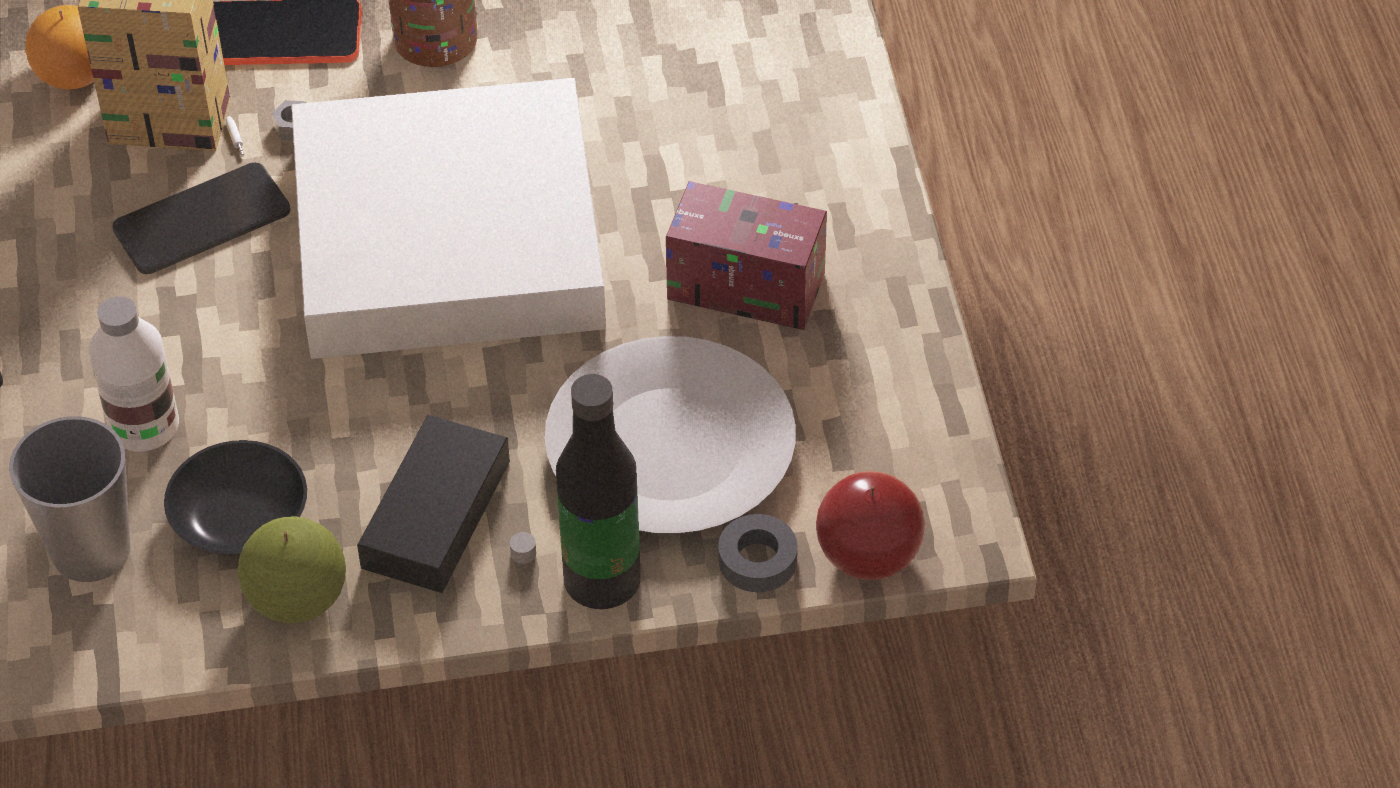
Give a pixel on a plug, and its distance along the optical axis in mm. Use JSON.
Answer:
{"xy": [234, 135], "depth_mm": 2709}

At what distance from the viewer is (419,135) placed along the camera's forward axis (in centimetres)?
264.3

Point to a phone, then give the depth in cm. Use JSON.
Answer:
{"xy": [289, 31], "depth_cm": 278.9}

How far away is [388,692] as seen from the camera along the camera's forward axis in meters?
3.100

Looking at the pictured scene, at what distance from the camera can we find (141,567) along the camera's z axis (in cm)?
242.8

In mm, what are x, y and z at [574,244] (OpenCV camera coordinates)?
(-103, -123, 2563)

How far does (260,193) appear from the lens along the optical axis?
2.665 meters

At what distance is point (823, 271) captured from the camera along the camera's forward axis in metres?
2.604

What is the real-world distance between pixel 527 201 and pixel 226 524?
14.86 inches

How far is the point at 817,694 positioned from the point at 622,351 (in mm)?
672

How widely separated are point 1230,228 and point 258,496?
141.1 cm

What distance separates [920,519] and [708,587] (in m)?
0.173

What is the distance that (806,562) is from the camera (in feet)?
7.960

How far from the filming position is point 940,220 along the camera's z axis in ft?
11.459

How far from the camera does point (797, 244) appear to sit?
2.529 m

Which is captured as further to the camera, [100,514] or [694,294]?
[694,294]

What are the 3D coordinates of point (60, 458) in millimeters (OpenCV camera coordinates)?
(-493, 50, 2400)

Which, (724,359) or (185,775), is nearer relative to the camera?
(724,359)

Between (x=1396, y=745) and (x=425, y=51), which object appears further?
(x=1396, y=745)
